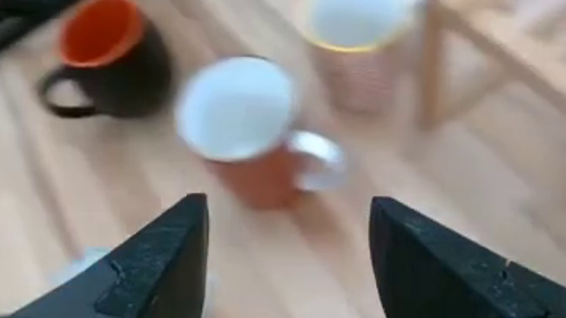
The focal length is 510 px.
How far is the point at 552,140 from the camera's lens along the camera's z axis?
1.469 feet

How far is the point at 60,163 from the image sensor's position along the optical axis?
1.786 ft

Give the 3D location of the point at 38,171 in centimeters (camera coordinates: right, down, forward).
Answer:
(-26.9, 1.4, 54.5)

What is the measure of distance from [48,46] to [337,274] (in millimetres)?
468

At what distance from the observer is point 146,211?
1.628 ft

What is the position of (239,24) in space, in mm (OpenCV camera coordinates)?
(-51, -155, 582)

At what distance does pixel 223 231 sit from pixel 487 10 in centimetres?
28.3

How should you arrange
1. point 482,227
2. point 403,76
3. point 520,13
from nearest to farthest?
point 520,13
point 482,227
point 403,76

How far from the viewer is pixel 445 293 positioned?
7.7 cm

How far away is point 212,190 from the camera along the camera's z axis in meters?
0.491

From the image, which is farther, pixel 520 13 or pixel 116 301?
pixel 520 13

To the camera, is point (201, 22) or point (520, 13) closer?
point (520, 13)

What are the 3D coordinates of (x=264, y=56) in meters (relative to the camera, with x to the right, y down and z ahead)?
(-0.021, -0.112, 0.553)

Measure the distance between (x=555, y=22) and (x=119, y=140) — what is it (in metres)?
0.416

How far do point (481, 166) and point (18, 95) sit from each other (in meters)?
0.526

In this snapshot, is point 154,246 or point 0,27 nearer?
point 154,246

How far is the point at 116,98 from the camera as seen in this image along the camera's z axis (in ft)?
1.611

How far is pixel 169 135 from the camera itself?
1.742 ft

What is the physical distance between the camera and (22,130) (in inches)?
22.73

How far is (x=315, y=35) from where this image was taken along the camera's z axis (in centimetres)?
42.4

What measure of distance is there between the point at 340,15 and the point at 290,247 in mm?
204

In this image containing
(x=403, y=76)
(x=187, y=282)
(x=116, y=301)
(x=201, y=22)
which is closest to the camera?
(x=116, y=301)

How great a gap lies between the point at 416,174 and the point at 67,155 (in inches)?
14.36
